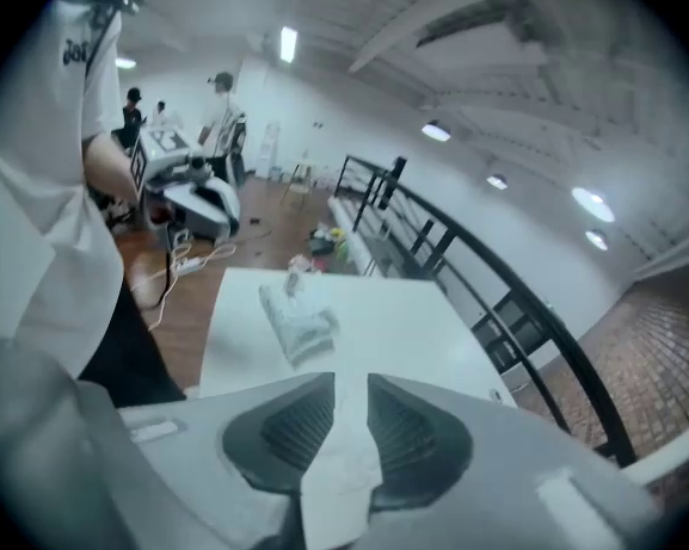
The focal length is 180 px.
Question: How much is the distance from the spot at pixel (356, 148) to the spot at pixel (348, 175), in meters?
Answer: 0.715 m

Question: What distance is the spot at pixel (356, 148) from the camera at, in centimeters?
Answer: 392.6 cm

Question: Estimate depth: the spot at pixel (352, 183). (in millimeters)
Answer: 4366 mm

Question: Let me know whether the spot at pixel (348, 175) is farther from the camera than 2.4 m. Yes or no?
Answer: yes

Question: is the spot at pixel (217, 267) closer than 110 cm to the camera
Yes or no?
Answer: no

